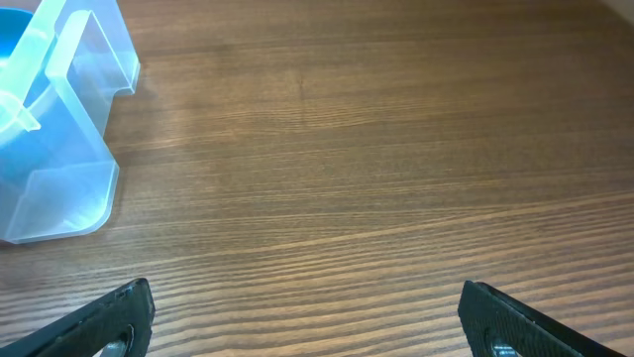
[request] lateral offset of the container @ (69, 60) from the gripper fingers?
A: left: 180 millimetres
B: right: 180 millimetres
[reply] A
[request] fingertips to the container, forward component along the gripper's axis only?
A: 74 millimetres
B: 266 millimetres
C: 113 millimetres
D: 174 millimetres
[reply] D
[request] How far do you have to raise or lower the gripper, in its own frame, to point straight at the container?
A: up: 52 millimetres
B: down: 52 millimetres
[reply] A
